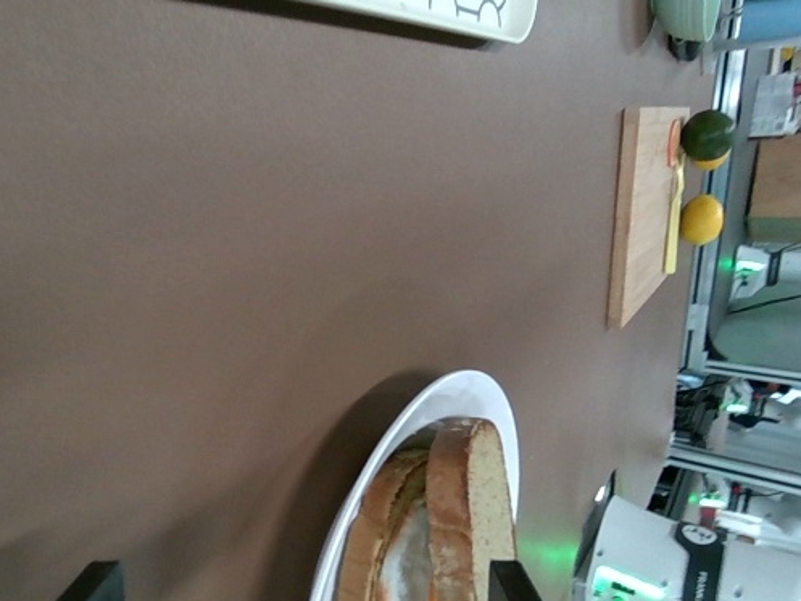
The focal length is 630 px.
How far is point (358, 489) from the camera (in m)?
0.23
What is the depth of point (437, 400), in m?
0.30
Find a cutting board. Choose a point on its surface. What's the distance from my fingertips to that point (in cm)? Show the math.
Where the fingertips would meet: at (307, 575), depth ≈ 16.4 cm
Cutting board: at (648, 129), depth ≈ 67.4 cm
Ahead = object depth − fingertip depth = 67.4 − 16.4 = 51.0 cm
Right of the fingertips ≈ 33.8 cm
Down from the fingertips ≈ -29.0 cm
Total distance = √(ahead² + right² + down²) = √(51.0² + 33.8² + (-29.0)²) = 67.7 cm
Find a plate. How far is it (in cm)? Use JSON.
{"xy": [468, 395], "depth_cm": 32.8}
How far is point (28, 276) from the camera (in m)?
0.15
